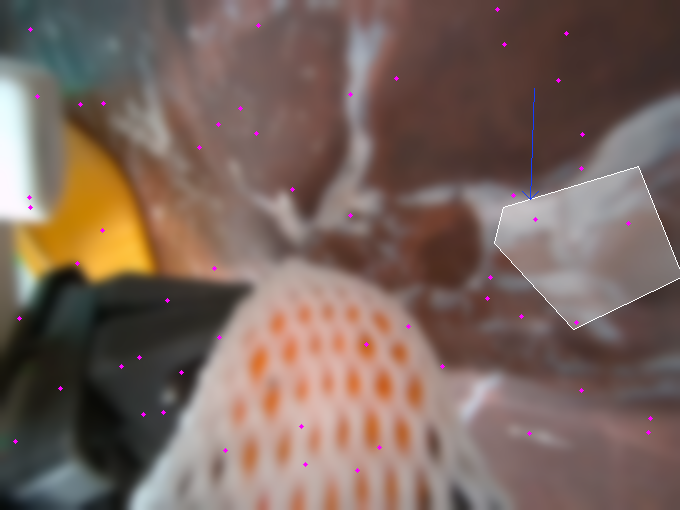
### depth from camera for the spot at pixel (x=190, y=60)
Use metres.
0.113 meters

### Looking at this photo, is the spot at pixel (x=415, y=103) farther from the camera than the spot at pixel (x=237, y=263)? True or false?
False

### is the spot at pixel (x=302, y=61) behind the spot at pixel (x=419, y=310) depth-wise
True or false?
False

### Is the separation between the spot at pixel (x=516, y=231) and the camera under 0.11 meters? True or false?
True

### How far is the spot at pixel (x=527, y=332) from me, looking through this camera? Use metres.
0.090 meters

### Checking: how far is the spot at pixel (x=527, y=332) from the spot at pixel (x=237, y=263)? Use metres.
0.142 meters

